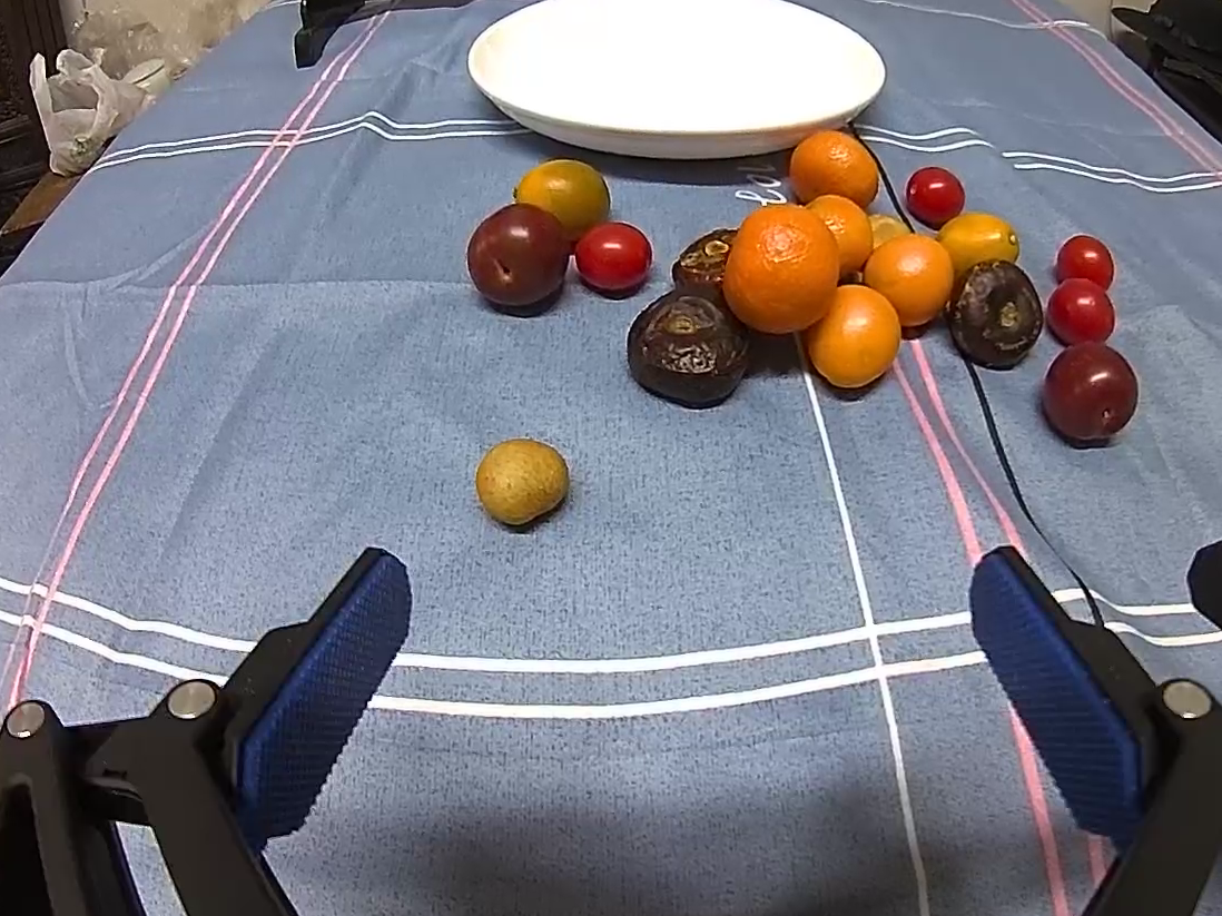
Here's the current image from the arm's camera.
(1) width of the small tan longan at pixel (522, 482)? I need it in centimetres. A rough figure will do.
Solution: 3 centimetres
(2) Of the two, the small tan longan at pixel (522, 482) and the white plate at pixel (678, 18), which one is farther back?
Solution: The white plate
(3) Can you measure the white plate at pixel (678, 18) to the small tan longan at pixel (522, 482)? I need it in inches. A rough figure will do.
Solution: 16 inches
